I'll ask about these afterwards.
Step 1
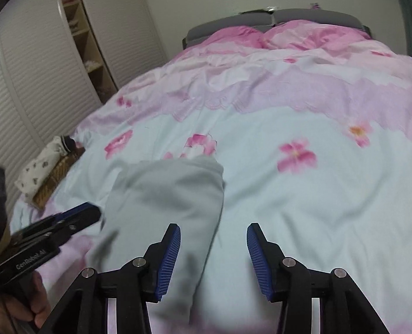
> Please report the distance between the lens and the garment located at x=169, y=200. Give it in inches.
7.6
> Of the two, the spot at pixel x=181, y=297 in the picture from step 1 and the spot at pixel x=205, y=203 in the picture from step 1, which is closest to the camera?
spot at pixel x=181, y=297 in the picture from step 1
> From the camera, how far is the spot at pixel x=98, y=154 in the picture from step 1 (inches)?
13.2
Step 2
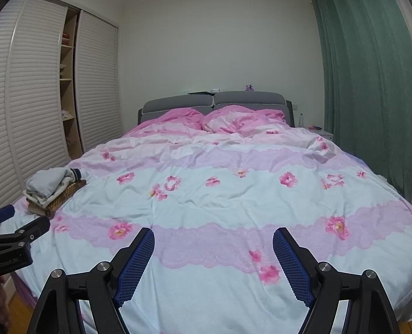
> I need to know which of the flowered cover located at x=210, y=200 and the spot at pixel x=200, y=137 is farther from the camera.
spot at pixel x=200, y=137
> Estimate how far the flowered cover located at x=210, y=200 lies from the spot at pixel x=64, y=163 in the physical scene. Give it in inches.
65.3
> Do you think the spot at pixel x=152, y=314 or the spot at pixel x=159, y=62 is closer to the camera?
spot at pixel x=152, y=314
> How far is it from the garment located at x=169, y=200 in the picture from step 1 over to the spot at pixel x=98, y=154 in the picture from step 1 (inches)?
9.6
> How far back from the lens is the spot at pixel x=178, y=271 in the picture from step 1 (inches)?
5.8
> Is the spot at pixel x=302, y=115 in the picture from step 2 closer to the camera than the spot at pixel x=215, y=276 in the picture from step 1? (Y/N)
N
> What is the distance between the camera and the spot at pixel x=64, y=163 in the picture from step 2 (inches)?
53.9
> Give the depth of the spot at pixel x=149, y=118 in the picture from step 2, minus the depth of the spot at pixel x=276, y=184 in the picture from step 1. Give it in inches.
74.9
